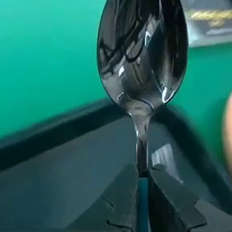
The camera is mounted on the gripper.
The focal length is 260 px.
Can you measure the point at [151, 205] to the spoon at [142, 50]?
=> 2.5 inches.
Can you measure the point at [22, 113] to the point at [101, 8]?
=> 7.5 inches.
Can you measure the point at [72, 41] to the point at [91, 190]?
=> 6.7 inches.
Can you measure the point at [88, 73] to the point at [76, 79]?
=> 0.7 inches.
